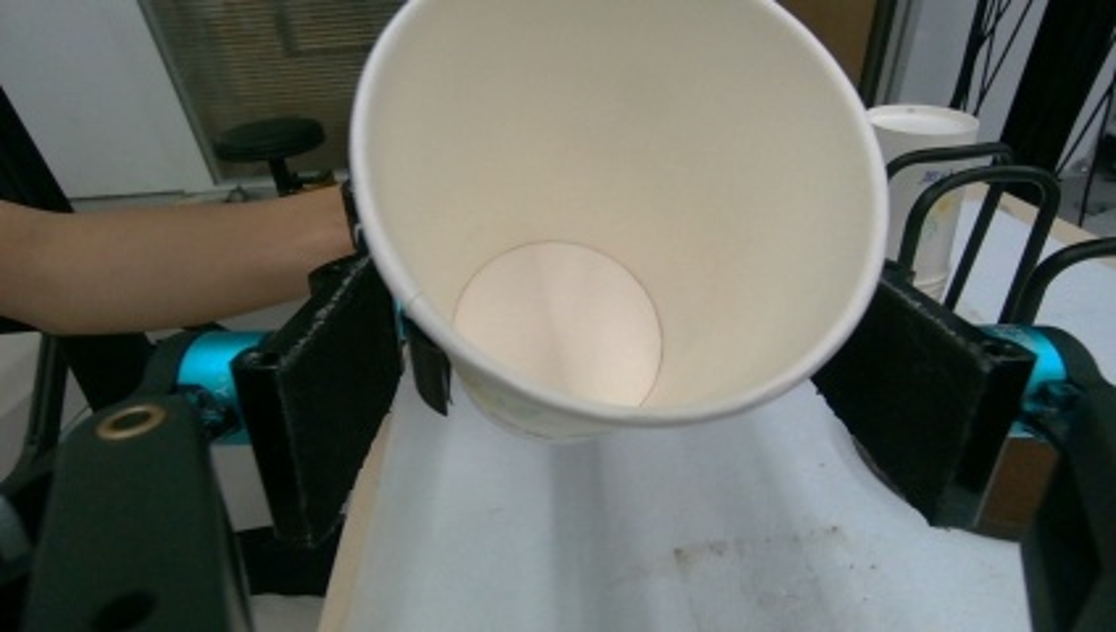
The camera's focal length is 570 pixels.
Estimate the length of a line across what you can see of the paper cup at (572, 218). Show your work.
Physical span ≈ 6.8 cm
Opposite edges: (361, 218), (885, 218)
Span in the image = 885 - 361 = 524 px
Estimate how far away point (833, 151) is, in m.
0.085
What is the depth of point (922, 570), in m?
0.230
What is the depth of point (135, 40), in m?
2.211
